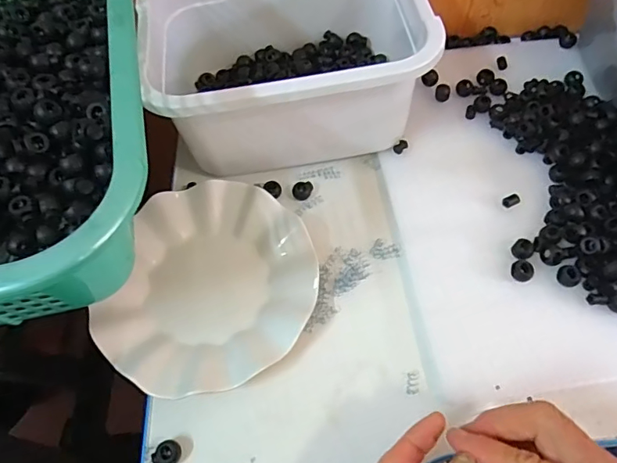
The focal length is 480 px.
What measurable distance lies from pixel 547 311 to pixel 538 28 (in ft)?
1.193

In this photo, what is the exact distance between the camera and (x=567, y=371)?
0.371m

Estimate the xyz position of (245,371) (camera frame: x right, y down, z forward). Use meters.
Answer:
(-0.046, 0.104, 0.360)

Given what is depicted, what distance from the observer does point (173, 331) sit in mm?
394

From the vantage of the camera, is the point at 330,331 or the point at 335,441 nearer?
the point at 335,441

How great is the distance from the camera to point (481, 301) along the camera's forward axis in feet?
1.296

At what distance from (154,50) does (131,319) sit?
0.232m

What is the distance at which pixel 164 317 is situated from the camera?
402 millimetres

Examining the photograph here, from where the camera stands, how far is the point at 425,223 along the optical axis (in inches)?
17.36

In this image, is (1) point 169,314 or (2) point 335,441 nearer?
(2) point 335,441

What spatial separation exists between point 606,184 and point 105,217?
1.364 feet

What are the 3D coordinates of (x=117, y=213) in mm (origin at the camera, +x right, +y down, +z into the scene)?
(-89, -8, 227)

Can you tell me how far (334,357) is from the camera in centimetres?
38.3

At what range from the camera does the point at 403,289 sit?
410mm

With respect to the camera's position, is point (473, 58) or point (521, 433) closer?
point (521, 433)

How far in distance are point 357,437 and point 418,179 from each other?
0.783ft

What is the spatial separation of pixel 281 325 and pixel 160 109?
0.630 feet

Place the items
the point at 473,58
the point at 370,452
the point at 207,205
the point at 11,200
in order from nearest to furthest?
the point at 11,200 < the point at 370,452 < the point at 207,205 < the point at 473,58

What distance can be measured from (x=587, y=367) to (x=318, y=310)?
0.694ft

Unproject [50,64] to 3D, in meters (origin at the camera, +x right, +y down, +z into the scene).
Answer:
(-0.190, -0.123, 0.357)

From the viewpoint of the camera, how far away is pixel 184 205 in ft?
1.450

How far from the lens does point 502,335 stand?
1.259ft

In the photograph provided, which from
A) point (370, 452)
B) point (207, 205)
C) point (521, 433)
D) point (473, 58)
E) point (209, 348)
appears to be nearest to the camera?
point (521, 433)
